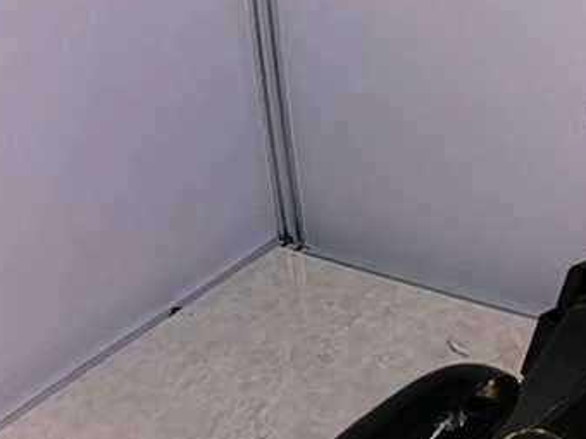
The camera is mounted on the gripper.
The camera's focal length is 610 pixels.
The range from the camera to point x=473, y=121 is 72 cm.
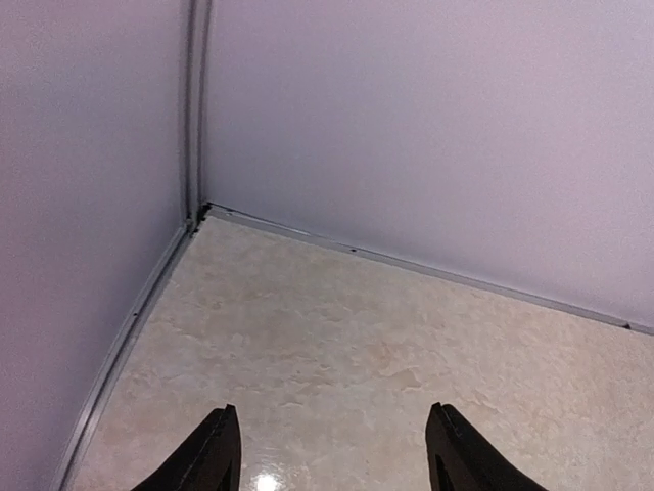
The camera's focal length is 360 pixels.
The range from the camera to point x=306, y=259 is 54 cm.
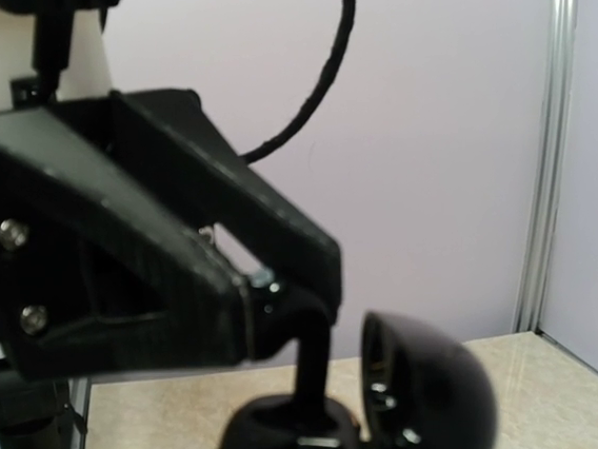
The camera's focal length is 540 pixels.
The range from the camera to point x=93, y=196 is 9 cm.
